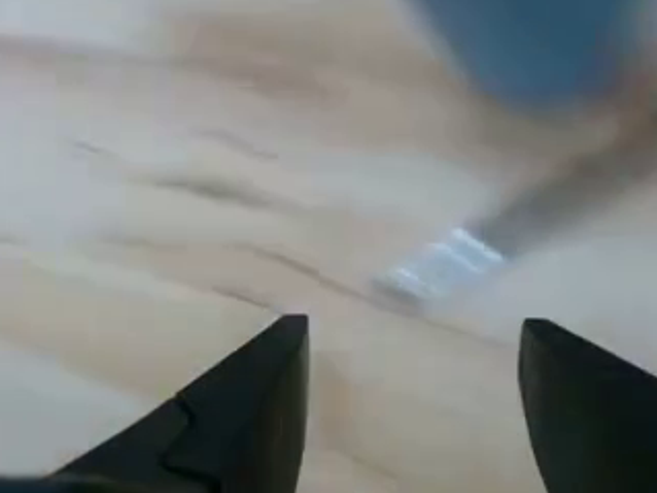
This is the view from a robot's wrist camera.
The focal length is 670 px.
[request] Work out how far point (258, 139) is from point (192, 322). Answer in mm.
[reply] Best guess: 74 mm.
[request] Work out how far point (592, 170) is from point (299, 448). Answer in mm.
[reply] Best guess: 152 mm.
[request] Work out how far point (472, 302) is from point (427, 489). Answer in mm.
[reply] Best guess: 59 mm.
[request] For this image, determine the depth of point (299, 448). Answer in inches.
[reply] I'd estimate 3.9 in.
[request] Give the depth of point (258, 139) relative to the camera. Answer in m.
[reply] I'd say 0.258 m.
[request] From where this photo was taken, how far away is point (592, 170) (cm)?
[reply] Around 21.0 cm.
